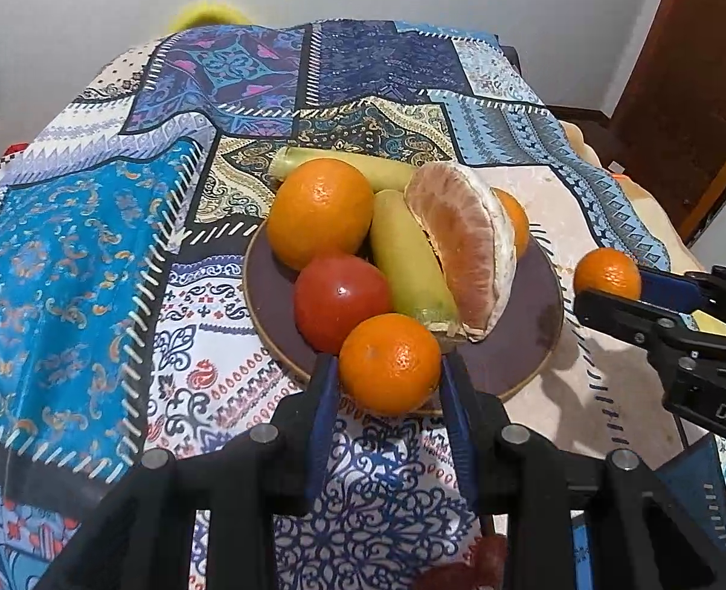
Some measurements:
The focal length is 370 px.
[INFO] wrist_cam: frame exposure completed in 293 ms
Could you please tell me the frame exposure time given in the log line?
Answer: The log line gives a frame exposure time of 293 ms.
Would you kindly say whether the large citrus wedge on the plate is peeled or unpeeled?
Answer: The large citrus wedge is peeled, with its pinkish flesh showing.
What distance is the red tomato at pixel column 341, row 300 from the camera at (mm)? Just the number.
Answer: 164
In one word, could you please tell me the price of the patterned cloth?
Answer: Unknown
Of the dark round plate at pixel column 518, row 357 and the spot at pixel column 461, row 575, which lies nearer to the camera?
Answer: spot at pixel column 461, row 575
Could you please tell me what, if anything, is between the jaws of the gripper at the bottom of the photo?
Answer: A small orange citrus fruit is between the gripper's jaws.
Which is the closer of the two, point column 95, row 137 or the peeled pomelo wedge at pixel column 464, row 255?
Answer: peeled pomelo wedge at pixel column 464, row 255
